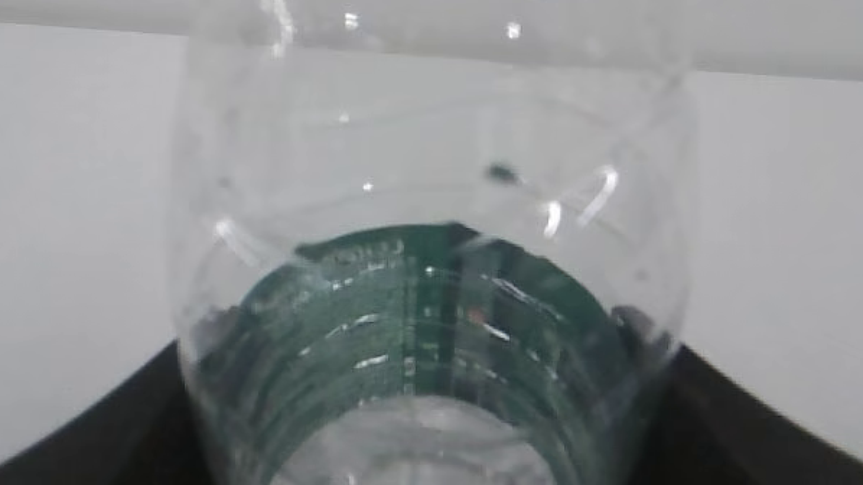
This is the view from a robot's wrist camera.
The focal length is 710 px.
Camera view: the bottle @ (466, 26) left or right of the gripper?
To reach the bottle @ (466, 26), the hand has to go right.
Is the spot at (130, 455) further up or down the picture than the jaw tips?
In the picture, the spot at (130, 455) appears further down.
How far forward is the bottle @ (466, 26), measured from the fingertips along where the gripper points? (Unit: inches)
The approach-axis offset between the TCP and the bottle @ (466, 26) is 10.2 inches.
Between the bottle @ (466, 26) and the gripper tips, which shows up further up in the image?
The bottle @ (466, 26) is further up in the image.
